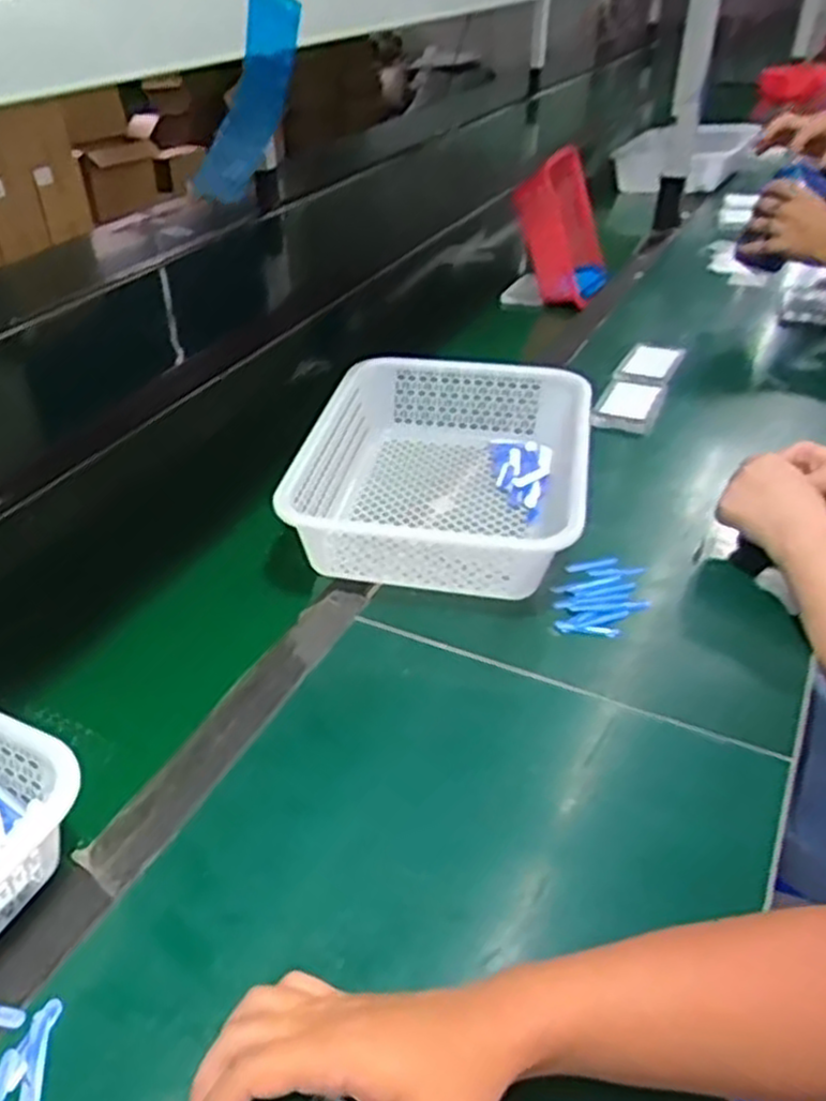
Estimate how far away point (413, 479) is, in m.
0.771
